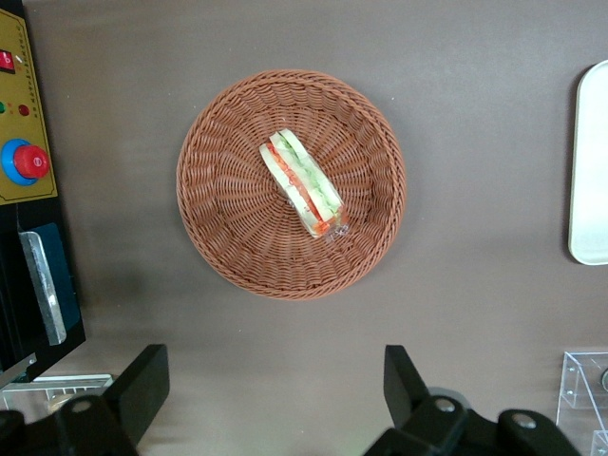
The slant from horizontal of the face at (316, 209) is 26 degrees.
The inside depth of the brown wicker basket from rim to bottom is 1.8 inches.
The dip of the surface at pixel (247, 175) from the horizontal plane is 7 degrees.
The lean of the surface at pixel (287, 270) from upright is 42 degrees.
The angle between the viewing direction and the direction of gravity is 15 degrees.
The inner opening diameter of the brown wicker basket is 10.8 inches.
